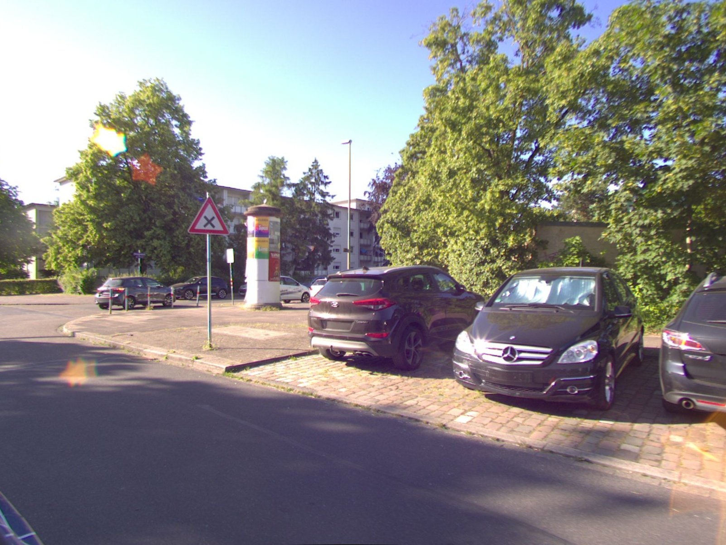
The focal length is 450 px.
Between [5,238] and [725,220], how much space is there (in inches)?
2010

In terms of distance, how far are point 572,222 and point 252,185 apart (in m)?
37.9

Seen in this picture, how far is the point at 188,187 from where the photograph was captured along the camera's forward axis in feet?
121

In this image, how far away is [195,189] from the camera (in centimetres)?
3674

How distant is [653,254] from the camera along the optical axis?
34.6ft

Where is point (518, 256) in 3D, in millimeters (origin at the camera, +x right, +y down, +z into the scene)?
(4650, -463, 13674)

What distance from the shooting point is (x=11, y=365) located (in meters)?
7.53

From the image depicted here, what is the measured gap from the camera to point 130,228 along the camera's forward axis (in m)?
33.3

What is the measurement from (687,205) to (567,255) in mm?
2611

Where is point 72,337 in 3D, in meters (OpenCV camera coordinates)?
(-7.59, 1.64, 11.60)

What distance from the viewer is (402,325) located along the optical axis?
6.86 meters

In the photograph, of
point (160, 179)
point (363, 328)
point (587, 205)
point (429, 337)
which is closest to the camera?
point (363, 328)

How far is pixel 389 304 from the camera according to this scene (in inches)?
272

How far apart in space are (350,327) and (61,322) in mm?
12660

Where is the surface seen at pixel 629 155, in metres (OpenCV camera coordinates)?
(5.88, -2.52, 10.21)

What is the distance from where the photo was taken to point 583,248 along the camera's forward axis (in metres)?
11.7

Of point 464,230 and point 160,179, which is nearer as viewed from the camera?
point 464,230

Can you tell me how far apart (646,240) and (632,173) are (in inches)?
151

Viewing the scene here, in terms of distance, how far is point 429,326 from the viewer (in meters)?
7.69

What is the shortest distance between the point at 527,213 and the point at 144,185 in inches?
1252

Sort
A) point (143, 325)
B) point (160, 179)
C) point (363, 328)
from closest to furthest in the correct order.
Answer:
point (363, 328), point (143, 325), point (160, 179)

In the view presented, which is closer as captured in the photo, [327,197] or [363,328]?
[363,328]

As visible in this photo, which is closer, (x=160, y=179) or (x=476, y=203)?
(x=476, y=203)
